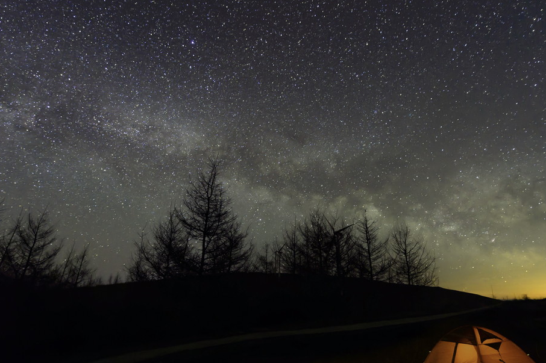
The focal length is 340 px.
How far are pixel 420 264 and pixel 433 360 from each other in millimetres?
34861

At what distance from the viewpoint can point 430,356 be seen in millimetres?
10369

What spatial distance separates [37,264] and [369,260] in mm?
32946

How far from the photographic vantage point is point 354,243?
37779 mm

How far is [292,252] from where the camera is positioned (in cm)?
3827

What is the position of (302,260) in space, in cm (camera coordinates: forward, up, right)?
(3675, -897, 336)

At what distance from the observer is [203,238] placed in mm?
26083

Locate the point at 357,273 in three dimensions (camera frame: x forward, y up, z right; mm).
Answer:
(35996, -10360, 9267)

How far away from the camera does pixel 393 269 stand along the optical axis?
4081 centimetres

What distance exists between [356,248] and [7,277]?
1201 inches

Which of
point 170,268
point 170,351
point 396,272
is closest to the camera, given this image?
point 170,351

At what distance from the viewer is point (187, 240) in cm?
2666

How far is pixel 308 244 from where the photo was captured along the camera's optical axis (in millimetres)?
36332

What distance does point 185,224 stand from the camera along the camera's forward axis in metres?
26.5

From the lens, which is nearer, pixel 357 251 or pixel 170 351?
pixel 170 351

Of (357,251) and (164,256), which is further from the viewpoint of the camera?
(357,251)

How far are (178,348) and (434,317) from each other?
23.6m

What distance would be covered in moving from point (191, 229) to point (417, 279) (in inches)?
1179

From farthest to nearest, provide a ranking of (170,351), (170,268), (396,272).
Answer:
1. (396,272)
2. (170,268)
3. (170,351)

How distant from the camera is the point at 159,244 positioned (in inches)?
1088

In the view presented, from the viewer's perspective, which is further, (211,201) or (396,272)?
(396,272)

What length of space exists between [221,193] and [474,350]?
21476 millimetres

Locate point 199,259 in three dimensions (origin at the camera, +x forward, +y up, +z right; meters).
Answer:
(25.36, -6.00, -5.40)
